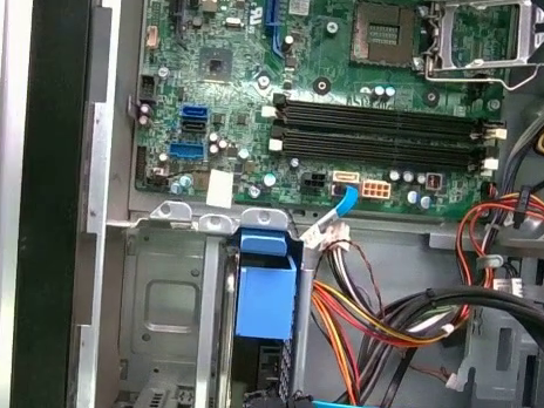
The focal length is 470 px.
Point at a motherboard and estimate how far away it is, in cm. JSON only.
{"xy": [283, 82], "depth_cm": 30.8}
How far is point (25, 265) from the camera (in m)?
0.15
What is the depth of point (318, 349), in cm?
32.8
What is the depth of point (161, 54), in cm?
30.4
